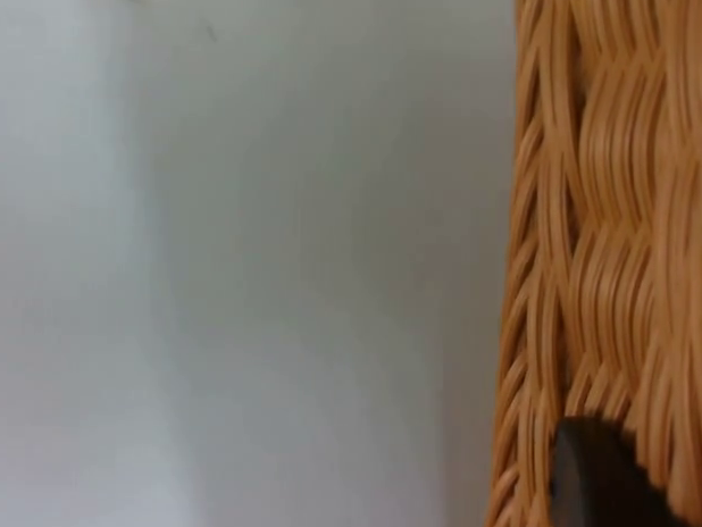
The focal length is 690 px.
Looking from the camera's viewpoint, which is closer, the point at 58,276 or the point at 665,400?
the point at 665,400

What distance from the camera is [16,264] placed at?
159mm

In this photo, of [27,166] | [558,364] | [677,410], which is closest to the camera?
[677,410]

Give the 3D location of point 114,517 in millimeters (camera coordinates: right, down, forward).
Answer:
(-57, 61, 168)

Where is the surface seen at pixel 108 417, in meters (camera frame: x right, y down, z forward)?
(-0.058, 0.037, 0.168)

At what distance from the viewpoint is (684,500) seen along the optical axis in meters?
0.090

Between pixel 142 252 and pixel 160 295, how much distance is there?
0.011m

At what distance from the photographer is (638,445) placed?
0.096m

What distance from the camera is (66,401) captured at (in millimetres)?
164

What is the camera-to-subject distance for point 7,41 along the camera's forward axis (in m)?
0.157

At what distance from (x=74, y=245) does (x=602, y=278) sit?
11.7cm

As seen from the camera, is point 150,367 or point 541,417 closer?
point 541,417

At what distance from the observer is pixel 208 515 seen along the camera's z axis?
7.02 inches

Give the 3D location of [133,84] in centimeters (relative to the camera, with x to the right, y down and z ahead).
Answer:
(-5.2, -4.2, 16.8)

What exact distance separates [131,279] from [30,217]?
2.6 centimetres

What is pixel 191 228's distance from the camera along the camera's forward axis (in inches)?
6.88

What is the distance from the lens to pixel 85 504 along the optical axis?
0.166 meters

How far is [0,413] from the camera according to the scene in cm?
15.7

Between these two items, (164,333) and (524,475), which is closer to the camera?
(524,475)

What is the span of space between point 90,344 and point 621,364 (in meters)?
0.118

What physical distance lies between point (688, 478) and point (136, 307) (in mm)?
126

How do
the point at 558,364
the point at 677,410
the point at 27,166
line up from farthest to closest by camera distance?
the point at 27,166, the point at 558,364, the point at 677,410
